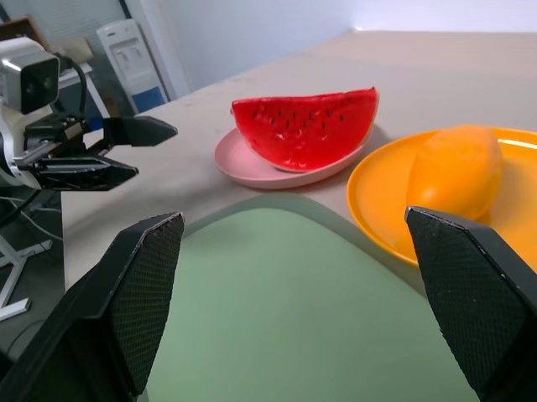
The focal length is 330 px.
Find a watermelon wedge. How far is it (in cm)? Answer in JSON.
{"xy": [299, 133], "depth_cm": 33.6}
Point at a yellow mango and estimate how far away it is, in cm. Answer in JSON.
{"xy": [456, 173], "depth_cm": 21.6}
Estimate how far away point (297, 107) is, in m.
0.330
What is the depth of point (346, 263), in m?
0.243
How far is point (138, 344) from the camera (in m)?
0.068
